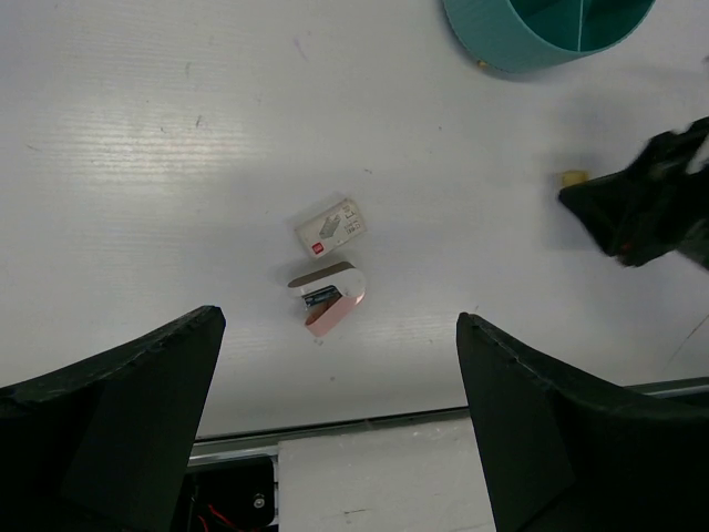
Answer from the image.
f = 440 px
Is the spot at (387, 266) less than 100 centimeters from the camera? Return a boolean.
true
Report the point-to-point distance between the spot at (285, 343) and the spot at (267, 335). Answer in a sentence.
It comes to 1.8 centimeters.
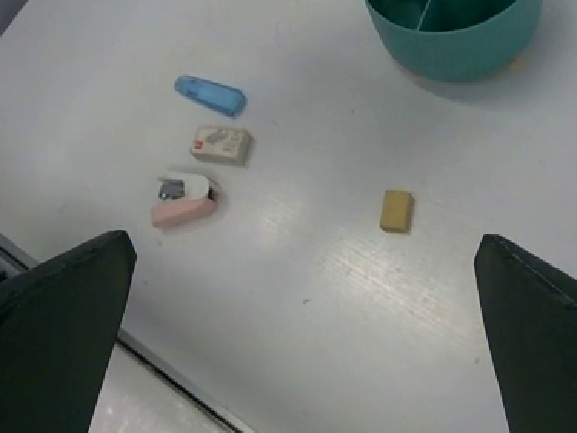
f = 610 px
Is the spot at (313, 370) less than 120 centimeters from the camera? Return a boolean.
true
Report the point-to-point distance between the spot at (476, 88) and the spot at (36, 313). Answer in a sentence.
It comes to 48.3 centimeters.
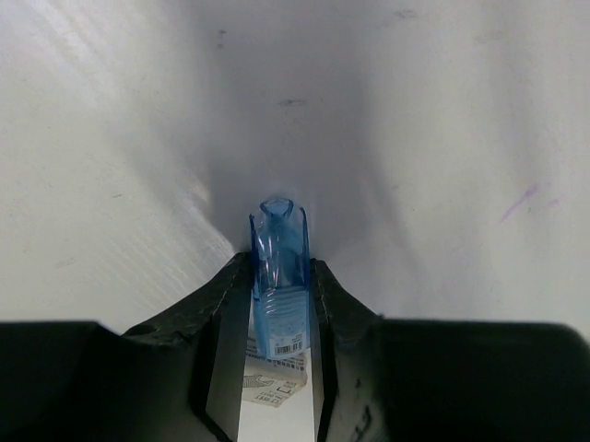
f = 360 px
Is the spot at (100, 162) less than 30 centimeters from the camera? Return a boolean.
true
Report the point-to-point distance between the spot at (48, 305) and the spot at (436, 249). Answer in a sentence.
It comes to 17.0 centimeters.
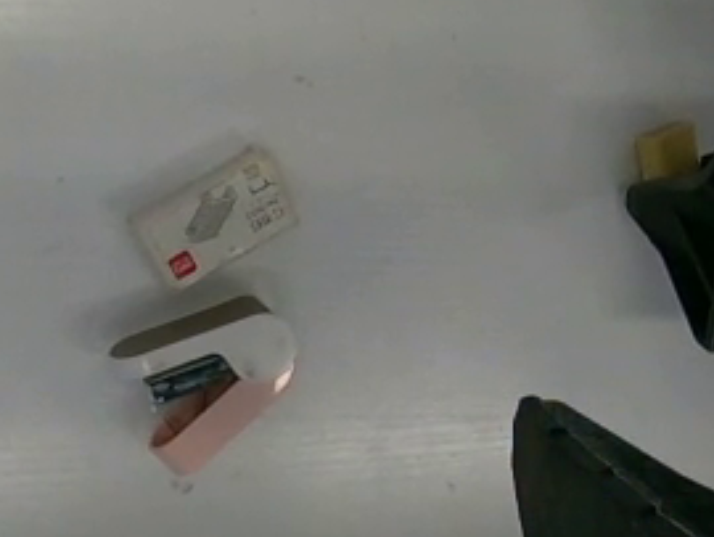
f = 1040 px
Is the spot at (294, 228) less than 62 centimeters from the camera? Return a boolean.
true
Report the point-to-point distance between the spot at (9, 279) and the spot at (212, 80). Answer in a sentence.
It comes to 10.1 centimeters.
